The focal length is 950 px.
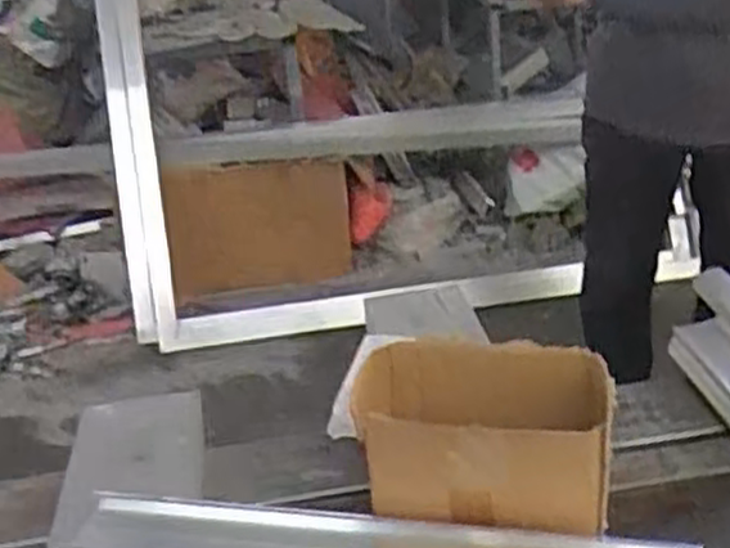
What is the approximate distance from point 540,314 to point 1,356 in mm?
1356

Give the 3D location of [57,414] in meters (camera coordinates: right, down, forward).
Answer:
(-0.727, 0.333, 2.302)

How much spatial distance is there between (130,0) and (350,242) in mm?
899

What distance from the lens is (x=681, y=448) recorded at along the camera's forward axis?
1154mm

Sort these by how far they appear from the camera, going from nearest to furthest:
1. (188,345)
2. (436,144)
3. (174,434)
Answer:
(174,434) < (188,345) < (436,144)

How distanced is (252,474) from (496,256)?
71.51 inches

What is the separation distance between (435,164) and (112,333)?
3.381 ft

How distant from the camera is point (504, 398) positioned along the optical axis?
3.355ft

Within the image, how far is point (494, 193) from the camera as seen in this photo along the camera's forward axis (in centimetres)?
285.2

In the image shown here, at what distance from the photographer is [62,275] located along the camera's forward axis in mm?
2593

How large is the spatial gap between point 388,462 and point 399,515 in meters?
0.074

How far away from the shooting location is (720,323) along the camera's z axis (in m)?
1.277

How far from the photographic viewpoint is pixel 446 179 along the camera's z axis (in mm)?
2814

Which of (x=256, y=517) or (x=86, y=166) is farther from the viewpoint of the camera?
(x=86, y=166)

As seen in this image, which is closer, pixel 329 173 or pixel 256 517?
pixel 256 517

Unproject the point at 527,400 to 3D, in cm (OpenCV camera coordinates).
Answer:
(17.6, 13.7, 101.7)

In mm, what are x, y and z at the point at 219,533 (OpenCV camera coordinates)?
(-148, 264, 980)

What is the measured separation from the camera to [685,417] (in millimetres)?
1178

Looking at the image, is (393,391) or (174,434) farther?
(174,434)

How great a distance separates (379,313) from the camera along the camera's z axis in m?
1.379

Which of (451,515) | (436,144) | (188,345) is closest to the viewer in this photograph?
(451,515)

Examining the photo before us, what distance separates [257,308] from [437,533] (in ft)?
5.111

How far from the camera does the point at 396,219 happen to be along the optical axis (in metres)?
2.851
